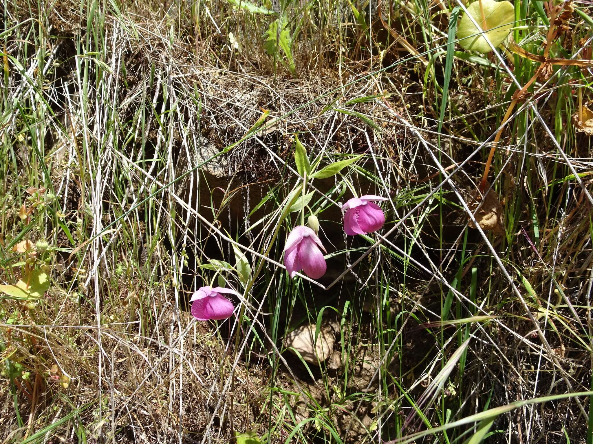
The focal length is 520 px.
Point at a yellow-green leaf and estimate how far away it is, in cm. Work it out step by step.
Location: (334, 168)
Edges: (312, 177), (362, 155)
Size in pixels = sqrt((362 - 312)**2 + (177 - 155)**2) = 55 px
Physical size ~ 2.9 cm
Depth = focal length * physical size / size in pixels = 520 * 2.9 / 55 = 27.4 cm
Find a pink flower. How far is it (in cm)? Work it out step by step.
Location: (304, 253)
Edges: (296, 227), (313, 278)
Size in pixels = sqrt((313 - 296)**2 + (278 - 227)**2) = 54 px
Physical size ~ 2.8 cm
Depth = focal length * physical size / size in pixels = 520 * 2.8 / 54 = 27.0 cm
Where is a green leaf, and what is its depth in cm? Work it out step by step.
Location: (449, 63)
Edges: (439, 131), (456, 6)
Size in pixels = sqrt((456 - 439)**2 + (131 - 6)**2) = 126 px
Physical size ~ 7.8 cm
Depth = focal length * physical size / size in pixels = 520 * 7.8 / 126 = 32.2 cm
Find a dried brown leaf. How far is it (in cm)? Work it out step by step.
Location: (488, 213)
Edges: (486, 193), (491, 230)
Size in pixels = sqrt((491 - 486)**2 + (230 - 193)**2) = 37 px
Physical size ~ 2.4 cm
Depth = focal length * physical size / size in pixels = 520 * 2.4 / 37 = 33.7 cm
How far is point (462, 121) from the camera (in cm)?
35.9
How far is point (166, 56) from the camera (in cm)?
38.0
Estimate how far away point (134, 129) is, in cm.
38.6
